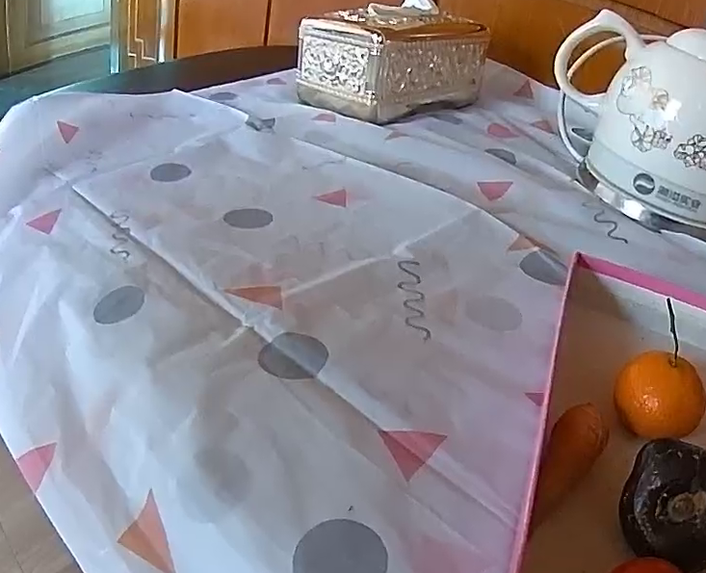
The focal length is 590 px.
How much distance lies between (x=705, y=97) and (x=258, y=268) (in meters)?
0.35

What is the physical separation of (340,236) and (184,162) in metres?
0.17

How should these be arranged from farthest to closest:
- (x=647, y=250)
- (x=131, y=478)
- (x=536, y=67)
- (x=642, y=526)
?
(x=536, y=67) → (x=647, y=250) → (x=131, y=478) → (x=642, y=526)

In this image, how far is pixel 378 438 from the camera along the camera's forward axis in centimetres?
22.0

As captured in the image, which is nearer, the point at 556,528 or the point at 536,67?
the point at 556,528

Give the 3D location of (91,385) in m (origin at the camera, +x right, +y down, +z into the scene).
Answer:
(-0.120, 0.037, 0.251)

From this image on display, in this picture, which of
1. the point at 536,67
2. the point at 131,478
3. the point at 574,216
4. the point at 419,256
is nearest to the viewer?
the point at 131,478

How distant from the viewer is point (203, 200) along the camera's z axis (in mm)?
392

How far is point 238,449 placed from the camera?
214 mm

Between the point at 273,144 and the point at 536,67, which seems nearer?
the point at 273,144

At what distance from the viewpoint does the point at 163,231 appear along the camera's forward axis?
0.35 m

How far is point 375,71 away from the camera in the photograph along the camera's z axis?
525mm

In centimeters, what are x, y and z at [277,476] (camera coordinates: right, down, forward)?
(-2.8, 6.7, 20.4)

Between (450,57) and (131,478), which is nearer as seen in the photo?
(131,478)

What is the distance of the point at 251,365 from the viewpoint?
251mm

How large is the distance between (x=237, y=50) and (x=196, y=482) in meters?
0.76

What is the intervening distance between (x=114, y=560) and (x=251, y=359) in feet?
0.33

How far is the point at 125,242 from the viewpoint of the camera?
1.112 feet

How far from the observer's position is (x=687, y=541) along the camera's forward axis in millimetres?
162

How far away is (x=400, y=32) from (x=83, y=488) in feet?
1.52

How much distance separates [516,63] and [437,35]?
0.611 feet

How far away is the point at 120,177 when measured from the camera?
1.392ft

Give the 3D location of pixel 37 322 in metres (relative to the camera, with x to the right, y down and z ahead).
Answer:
(-0.170, 0.007, 0.288)
